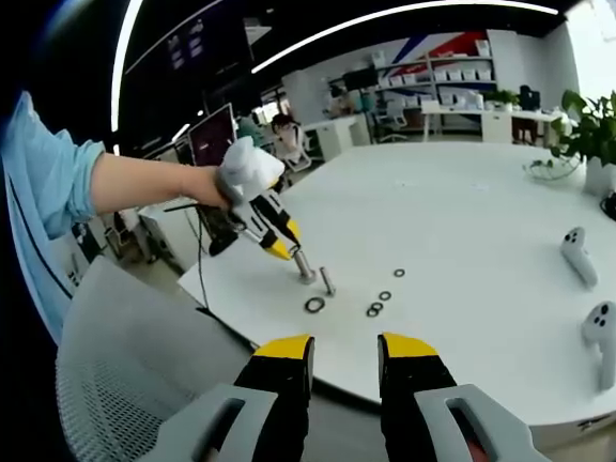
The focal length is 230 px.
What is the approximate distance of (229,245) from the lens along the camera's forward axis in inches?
26.91

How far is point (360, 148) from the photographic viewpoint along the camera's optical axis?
1274 mm

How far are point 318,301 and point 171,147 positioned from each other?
6.10 meters

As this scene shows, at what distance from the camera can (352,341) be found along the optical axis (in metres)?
0.29

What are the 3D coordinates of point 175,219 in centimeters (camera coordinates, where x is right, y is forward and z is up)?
(-131.7, 197.7, 11.6)

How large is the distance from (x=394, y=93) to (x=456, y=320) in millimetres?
5543

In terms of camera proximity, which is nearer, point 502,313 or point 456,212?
point 502,313

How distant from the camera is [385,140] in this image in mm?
4048

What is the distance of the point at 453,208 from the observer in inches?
18.33

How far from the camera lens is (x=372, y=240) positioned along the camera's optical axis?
1.539 feet

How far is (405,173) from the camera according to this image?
0.73 meters

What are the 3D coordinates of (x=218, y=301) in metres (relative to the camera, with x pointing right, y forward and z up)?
(-0.203, 0.464, -0.154)

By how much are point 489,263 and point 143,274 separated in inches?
151.01

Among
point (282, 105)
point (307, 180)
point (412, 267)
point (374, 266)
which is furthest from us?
point (282, 105)

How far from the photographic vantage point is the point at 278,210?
38.0 cm

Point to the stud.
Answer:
[326,281]

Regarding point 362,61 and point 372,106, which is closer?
point 372,106

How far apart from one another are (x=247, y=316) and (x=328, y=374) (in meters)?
0.20
